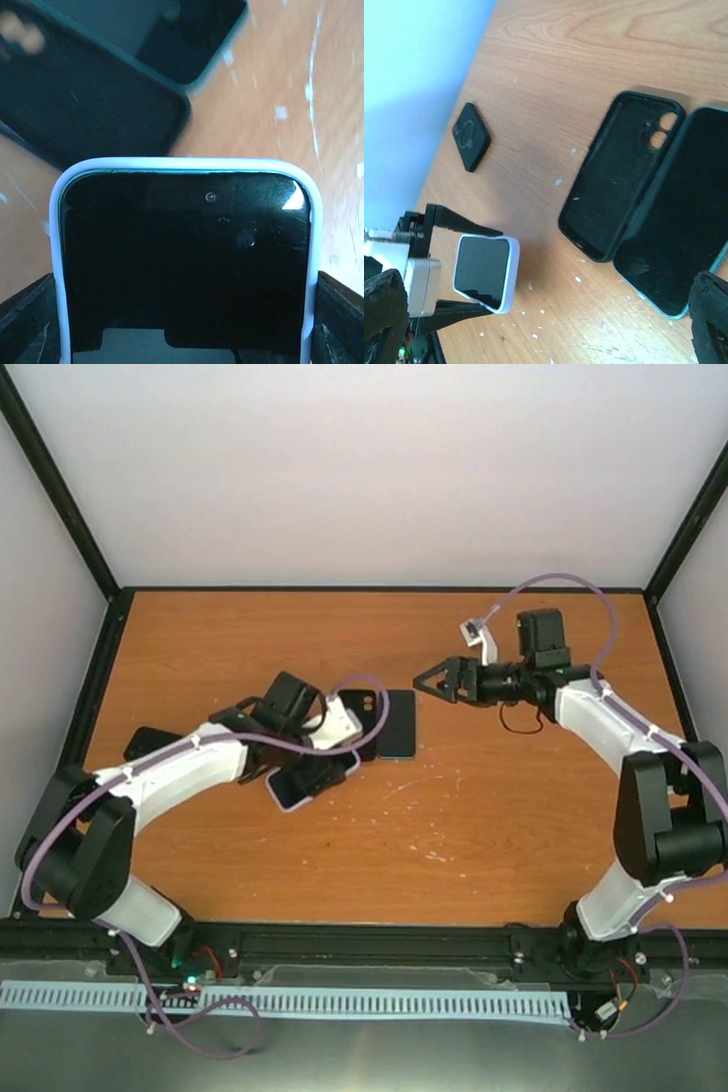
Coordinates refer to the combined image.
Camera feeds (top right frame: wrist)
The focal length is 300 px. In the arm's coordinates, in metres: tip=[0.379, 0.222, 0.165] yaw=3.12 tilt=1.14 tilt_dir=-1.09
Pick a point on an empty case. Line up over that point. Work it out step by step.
Empty case: pixel (622, 175)
Going straight down, the gripper lands at: (723, 299)
Gap right in the picture ≈ -0.055 m
Gap up in the picture ≈ 0.107 m
Picture right, in the arm's axes = (cos(yaw), sin(yaw)) = (cos(3.12), sin(3.12)) = (-1.000, 0.022)
Picture up, in the arm's axes = (-sin(yaw), cos(yaw)) = (-0.022, -1.000)
Move = gap right × picture right + gap up × picture up = -0.055 × (-1.000, 0.022) + 0.107 × (-0.022, -1.000) = (0.053, -0.108) m
Goal = tip + move = (0.379, 0.222) + (0.053, -0.108) = (0.432, 0.114) m
Distance to move = √(0.053² + (-0.108)²) = 0.120 m
Already lined up (within 0.02 m)? 0.120 ≥ 0.02, so no
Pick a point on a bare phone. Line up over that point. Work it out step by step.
Bare phone: pixel (702, 208)
Going straight down, the gripper lands at: (723, 299)
Gap right in the picture ≈ 0.004 m
Gap up in the picture ≈ 0.058 m
Picture right, in the arm's axes = (cos(yaw), sin(yaw)) = (cos(3.12), sin(3.12)) = (-1.000, 0.022)
Picture up, in the arm's axes = (-sin(yaw), cos(yaw)) = (-0.022, -1.000)
Move = gap right × picture right + gap up × picture up = 0.004 × (-1.000, 0.022) + 0.058 × (-0.022, -1.000) = (-0.005, -0.058) m
Goal = tip + move = (0.379, 0.222) + (-0.005, -0.058) = (0.374, 0.164) m
Distance to move = √((-0.005)² + (-0.058)²) = 0.058 m
Already lined up (within 0.02 m)? 0.058 ≥ 0.02, so no
